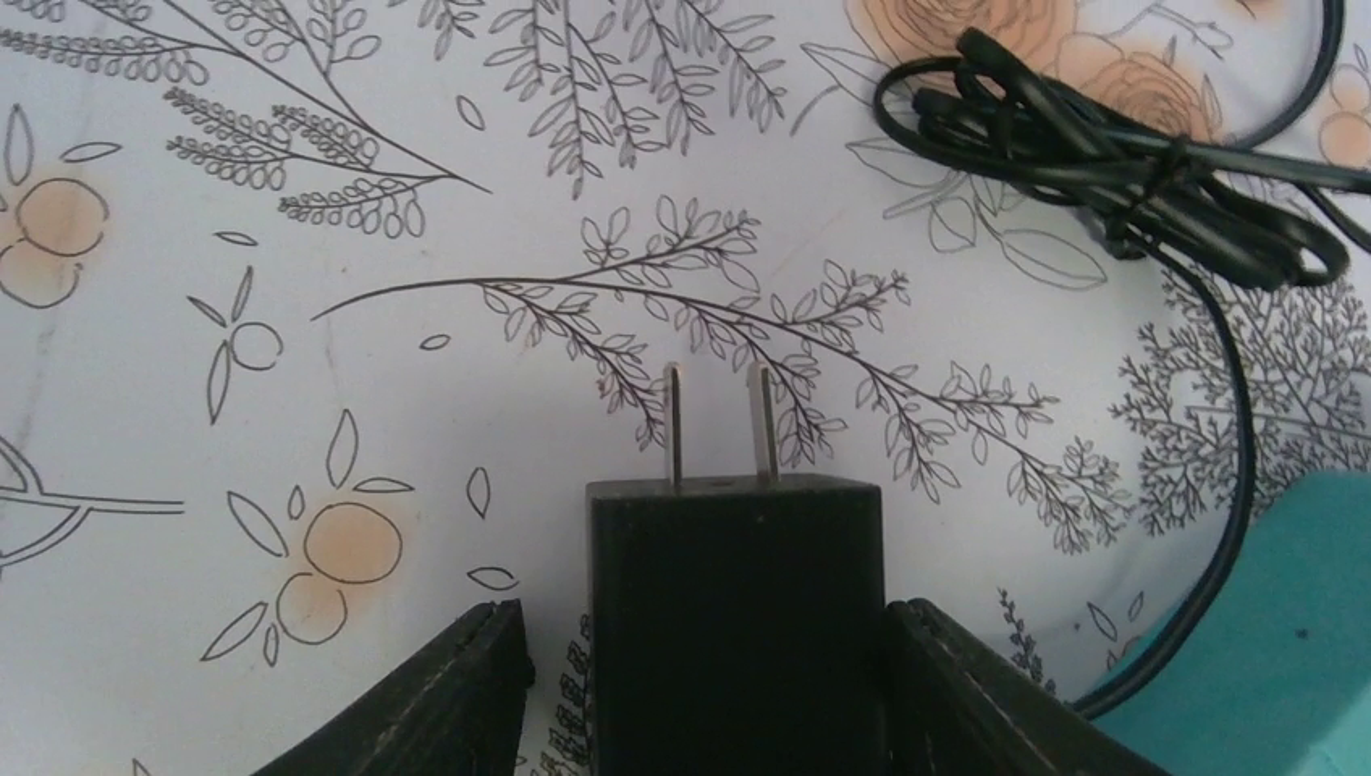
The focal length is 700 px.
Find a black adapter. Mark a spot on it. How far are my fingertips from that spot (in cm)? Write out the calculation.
Where the fingertips would meet: pixel (701, 639), depth: about 9.5 cm
Black adapter: pixel (734, 558), depth: about 8.6 cm
Forward = object depth - fingertip depth = 8.6 - 9.5 = -0.9 cm
Right of the fingertips: about 0.4 cm
Down from the fingertips: about -1.3 cm
Total distance = sqrt(forward^2 + right^2 + down^2) = sqrt((-0.9)^2 + 0.4^2 + (-1.3)^2) = 1.6 cm
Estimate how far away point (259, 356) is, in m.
0.095
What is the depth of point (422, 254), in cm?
9.9
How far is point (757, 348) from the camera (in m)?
0.107
